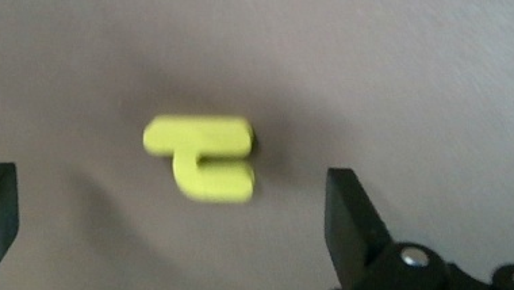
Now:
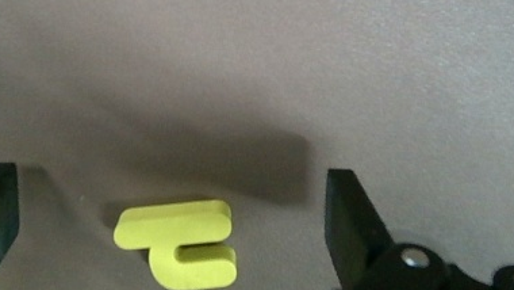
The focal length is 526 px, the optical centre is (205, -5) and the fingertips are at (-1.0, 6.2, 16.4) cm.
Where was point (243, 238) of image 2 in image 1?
[264, 163]
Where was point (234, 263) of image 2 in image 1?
[252, 182]
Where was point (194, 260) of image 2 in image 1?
[213, 173]
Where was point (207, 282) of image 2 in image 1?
[224, 196]
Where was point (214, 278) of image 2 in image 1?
[231, 193]
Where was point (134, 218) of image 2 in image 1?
[163, 124]
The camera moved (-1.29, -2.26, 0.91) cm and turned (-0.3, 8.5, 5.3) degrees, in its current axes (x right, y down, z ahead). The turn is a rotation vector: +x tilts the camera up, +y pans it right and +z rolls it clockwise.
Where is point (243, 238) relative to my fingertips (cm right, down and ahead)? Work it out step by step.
Match in image 1: (264, 163)
Lens distortion: small
With the camera's turn undone = (264, 163) rotated by (0.3, -8.5, -5.3) degrees = (201, 156)
Parallax in y = 156 - 238 = -82 px
Pixels from centre = 156 - (-5) = 161 px
Depth = (focal length · move down - pixels from centre · move ahead) / parallax = (526 · (-2.26) - 161 · 0.91) / (-82) = (-1188.76 - 146.51) / (-82) = -1335.27 / (-82) = 16.3 cm
Right of the camera = (x - centre x) · depth / focal length = (243 - 205) · 16.3 / 526 = 1.2 cm
Down from the camera = (y - centre y) · depth / focal length = (238 - (-5)) · 16.3 / 526 = 7.5 cm
Offset = (right, down, depth) - fingertips = (1.2, 7.5, 16.3) - (-1.0, 6.2, 16.4) = (2.2, 1.3, -0.1) cm
Between the fingers? maybe
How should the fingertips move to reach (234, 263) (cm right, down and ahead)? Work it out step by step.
Match in image 1: (252, 182)
Lens distortion: small
With the camera's turn undone = (252, 182) rotated by (0.3, -8.5, -5.3) degrees = (191, 177)
Parallax in y = 177 - 263 = -86 px
Pixels from centre = 177 - (-5) = 182 px
Depth = (focal length · move down - pixels from centre · move ahead) / parallax = (526 · (-2.26) - 182 · 0.91) / (-86) = (-1188.76 - 165.62) / (-86) = -1354.38 / (-86) = 15.7 cm
Right of the camera = (x - centre x) · depth / focal length = (234 - 205) · 15.7 / 526 = 0.9 cm
Down from the camera = (y - centre y) · depth / focal length = (263 - (-5)) · 15.7 / 526 = 8.0 cm
Offset = (right, down, depth) - fingertips = (0.9, 8.0, 15.7) - (-1.0, 6.2, 16.4) = (1.9, 1.8, -0.7) cm
Between the fingers? no
